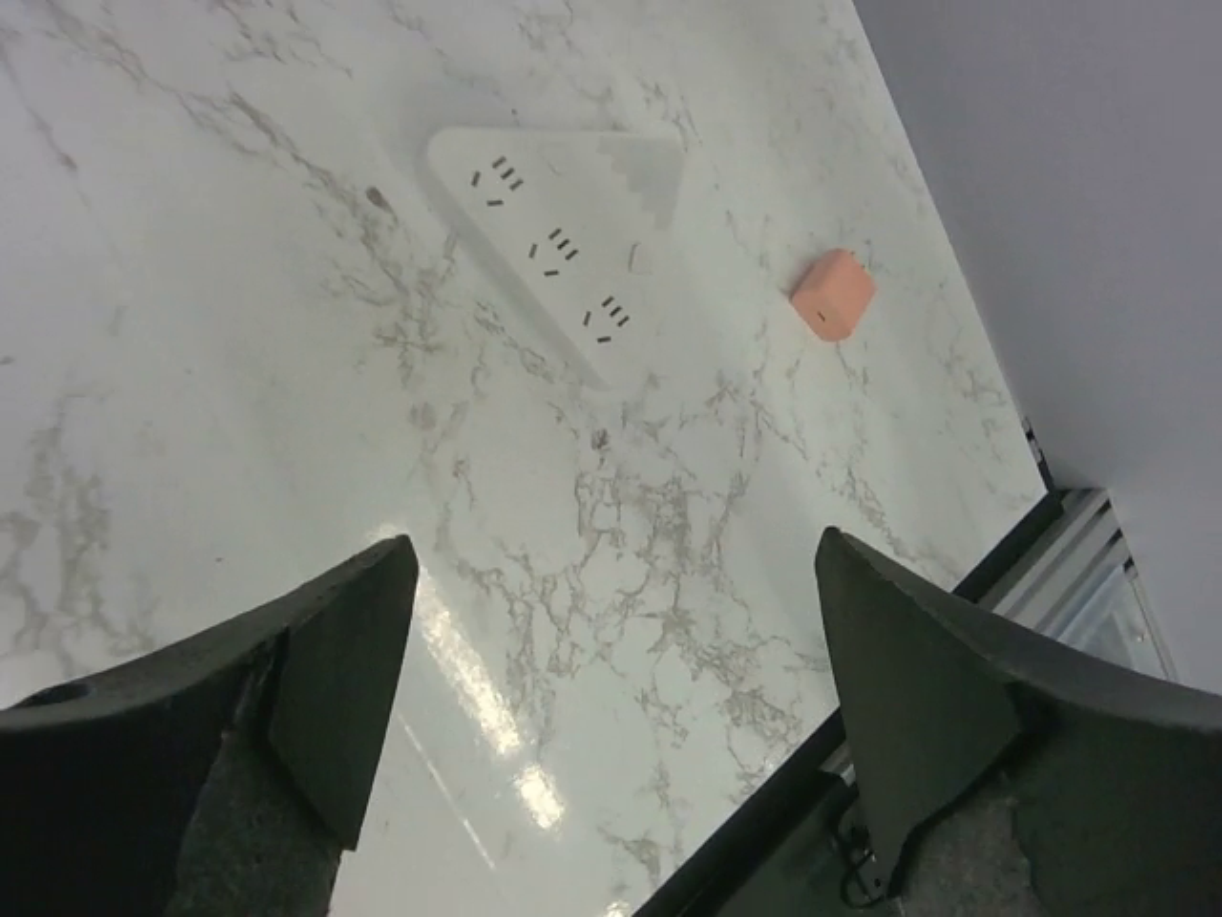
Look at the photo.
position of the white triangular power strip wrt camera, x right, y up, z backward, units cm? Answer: -3.2, 10.9, -36.6
